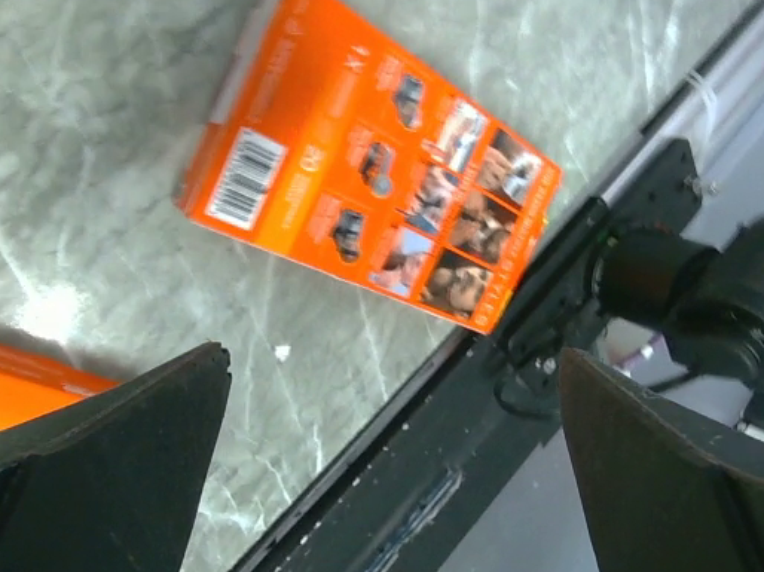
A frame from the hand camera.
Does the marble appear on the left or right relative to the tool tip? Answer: Left
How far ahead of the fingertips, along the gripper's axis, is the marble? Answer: ~109 mm
